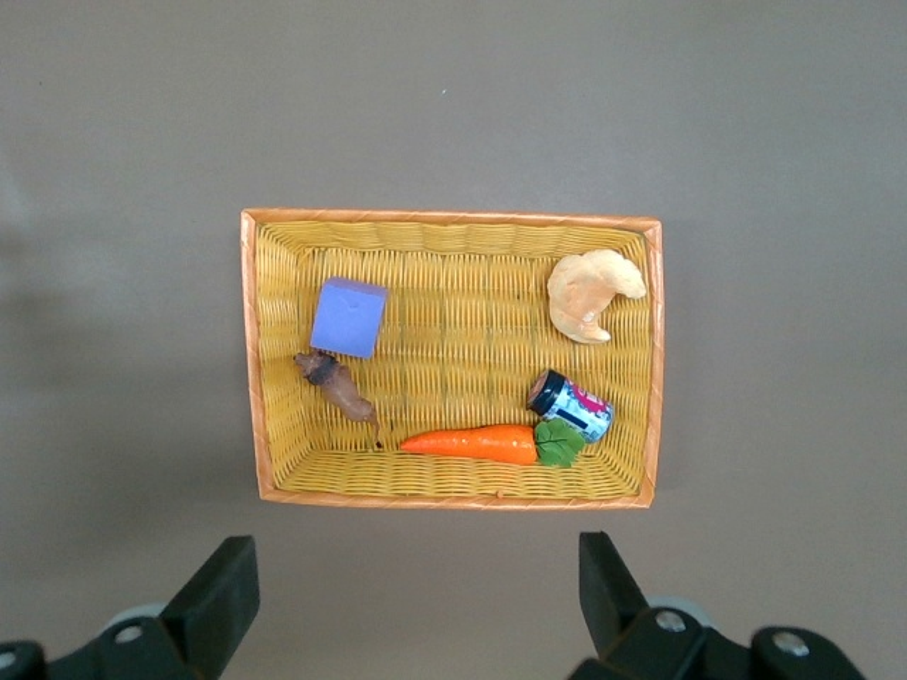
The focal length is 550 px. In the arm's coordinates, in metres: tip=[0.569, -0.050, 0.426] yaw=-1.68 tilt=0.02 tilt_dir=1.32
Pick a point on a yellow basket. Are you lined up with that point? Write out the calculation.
Yellow basket: pixel (449, 223)
Where the gripper would land: (449, 353)
Error right in the image ≈ 0.003 m
Error up in the image ≈ 0.130 m
Image right, in the arm's axes = (cos(yaw), sin(yaw)) = (cos(-1.68), sin(-1.68)) = (-0.109, -0.994)
Image up, in the arm's axes = (-sin(yaw), cos(yaw)) = (0.994, -0.109)
Move = error right · image right + error up · image up = 0.003 · (-0.109, -0.994) + 0.130 · (0.994, -0.109) = (0.129, -0.017) m
Goal = tip + move = (0.569, -0.050) + (0.129, -0.017) = (0.698, -0.067) m
Length of the move = √(0.129² + (-0.017)²) = 0.130 m
Lined up (within 0.02 m)? 0.130 ≥ 0.02, so no
